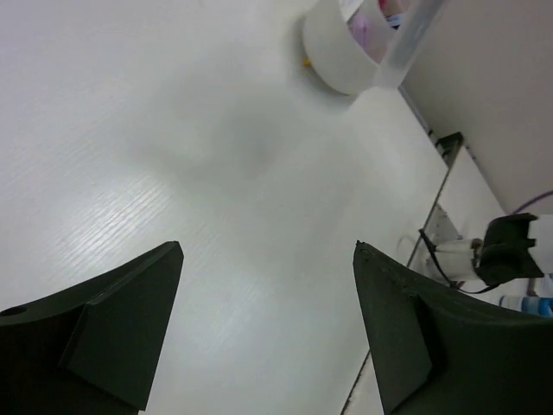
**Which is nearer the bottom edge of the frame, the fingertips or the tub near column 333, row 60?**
the fingertips

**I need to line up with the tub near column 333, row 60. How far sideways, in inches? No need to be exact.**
3 to the right

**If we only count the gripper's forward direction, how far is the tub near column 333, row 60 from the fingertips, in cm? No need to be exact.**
37

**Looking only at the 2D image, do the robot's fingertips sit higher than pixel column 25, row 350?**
yes

